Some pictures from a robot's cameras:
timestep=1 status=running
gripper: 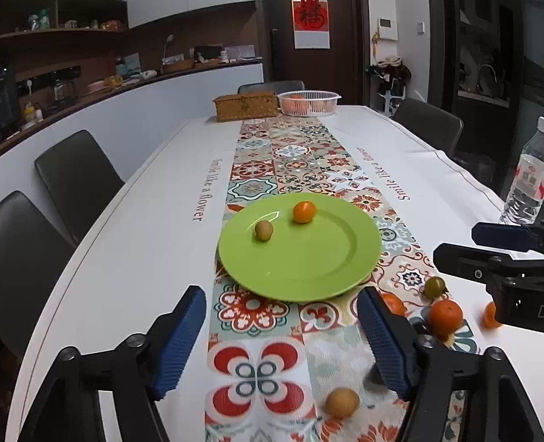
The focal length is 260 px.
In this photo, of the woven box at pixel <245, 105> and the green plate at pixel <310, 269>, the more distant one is the woven box.
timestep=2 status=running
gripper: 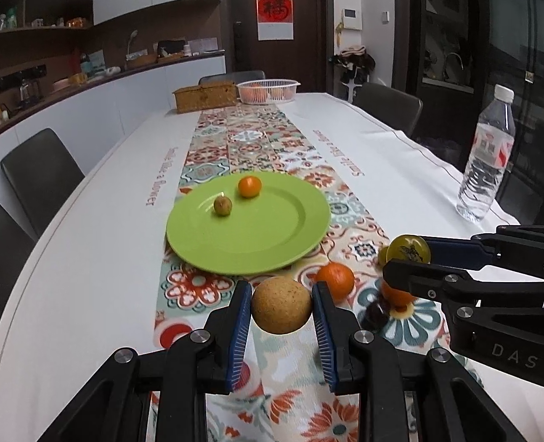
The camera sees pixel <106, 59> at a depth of 155.7 cm.
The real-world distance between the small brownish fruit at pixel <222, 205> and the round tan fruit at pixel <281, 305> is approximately 26.0 cm.
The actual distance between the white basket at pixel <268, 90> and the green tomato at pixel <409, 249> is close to 93.3 cm.
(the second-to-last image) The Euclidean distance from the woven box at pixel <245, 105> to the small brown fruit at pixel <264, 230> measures 78.3 cm.
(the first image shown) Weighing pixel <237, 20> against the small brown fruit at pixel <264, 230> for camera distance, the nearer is the small brown fruit at pixel <264, 230>.
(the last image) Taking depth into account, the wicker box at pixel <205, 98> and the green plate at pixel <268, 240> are 84.9 cm apart.
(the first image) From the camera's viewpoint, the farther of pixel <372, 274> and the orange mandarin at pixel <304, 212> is the orange mandarin at pixel <304, 212>.
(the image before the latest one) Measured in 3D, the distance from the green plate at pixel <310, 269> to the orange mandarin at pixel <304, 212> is 10.0 cm.
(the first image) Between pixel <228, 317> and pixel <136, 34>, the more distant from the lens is pixel <136, 34>.
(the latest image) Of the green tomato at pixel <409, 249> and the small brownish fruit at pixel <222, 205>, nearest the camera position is the green tomato.
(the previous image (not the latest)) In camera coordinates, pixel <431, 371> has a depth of 5.8 cm.
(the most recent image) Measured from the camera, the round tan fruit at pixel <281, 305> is 10.6 cm away.
